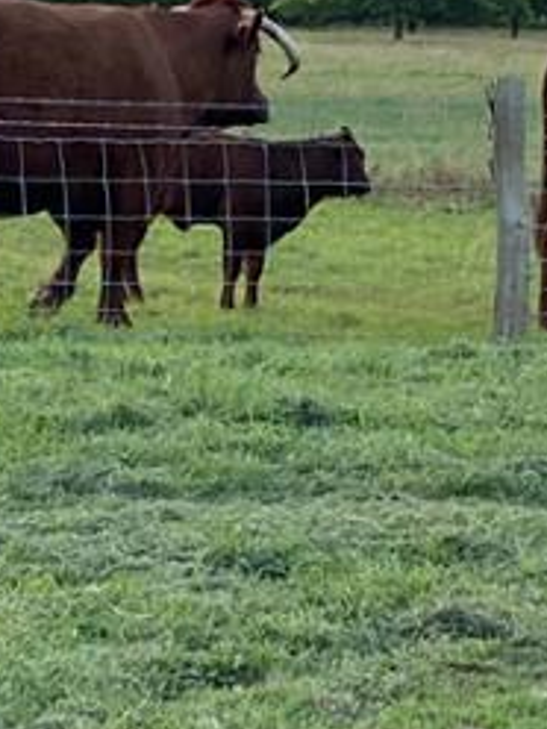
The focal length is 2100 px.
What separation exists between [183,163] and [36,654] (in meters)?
7.79

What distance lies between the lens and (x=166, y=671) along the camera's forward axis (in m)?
4.89

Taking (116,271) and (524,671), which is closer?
(524,671)

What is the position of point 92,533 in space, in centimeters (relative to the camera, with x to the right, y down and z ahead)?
(-53, 49, 614)

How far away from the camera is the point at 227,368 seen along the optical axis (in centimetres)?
837

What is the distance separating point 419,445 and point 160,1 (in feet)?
92.0

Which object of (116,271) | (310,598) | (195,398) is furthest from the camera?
(116,271)

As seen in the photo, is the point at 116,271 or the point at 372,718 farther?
the point at 116,271

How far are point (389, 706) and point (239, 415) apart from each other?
297 centimetres

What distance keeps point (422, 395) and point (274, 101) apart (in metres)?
25.0

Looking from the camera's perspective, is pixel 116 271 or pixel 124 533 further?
pixel 116 271

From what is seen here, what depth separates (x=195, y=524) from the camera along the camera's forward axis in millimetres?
6200

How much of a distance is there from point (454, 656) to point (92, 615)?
922 millimetres

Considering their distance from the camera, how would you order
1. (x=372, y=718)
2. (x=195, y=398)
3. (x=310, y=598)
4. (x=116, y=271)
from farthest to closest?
(x=116, y=271) > (x=195, y=398) > (x=310, y=598) > (x=372, y=718)

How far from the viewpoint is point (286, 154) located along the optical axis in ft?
44.0

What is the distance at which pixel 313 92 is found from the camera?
115ft

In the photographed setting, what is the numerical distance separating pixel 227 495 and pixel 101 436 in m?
0.66

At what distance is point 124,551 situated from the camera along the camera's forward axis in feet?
19.4

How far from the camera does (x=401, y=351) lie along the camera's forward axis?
9.08m

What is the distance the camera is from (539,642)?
16.9ft

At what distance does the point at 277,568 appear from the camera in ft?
18.8

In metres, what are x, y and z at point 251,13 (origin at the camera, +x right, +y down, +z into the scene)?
(-0.14, -2.23, 13.27)

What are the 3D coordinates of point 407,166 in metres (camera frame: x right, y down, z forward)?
(1.23, -1.83, 19.27)
